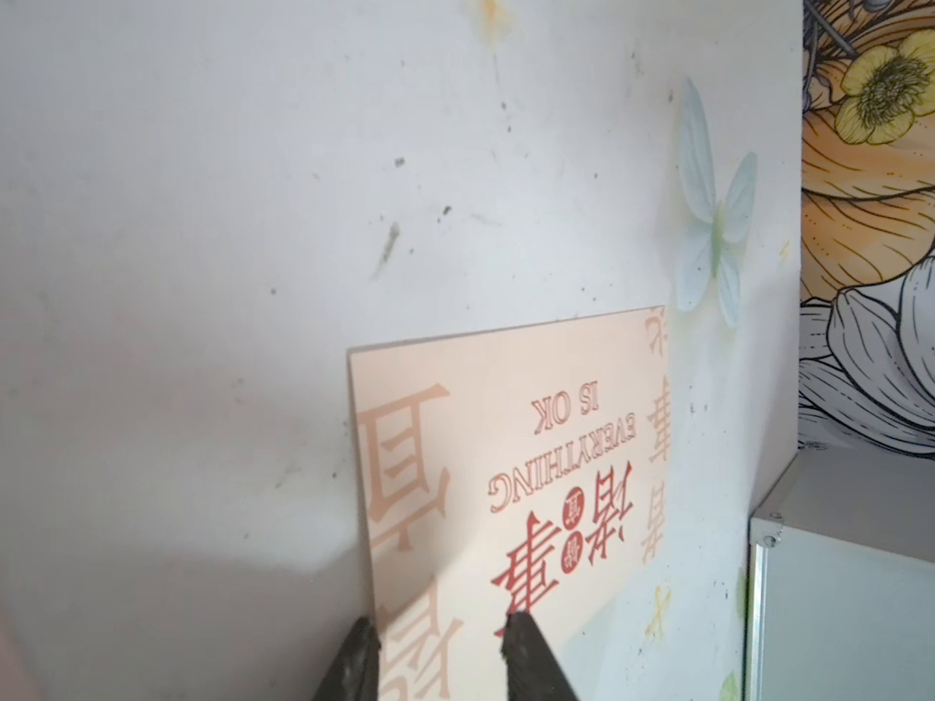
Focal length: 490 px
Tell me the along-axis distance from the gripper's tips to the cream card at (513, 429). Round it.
0.04 meters

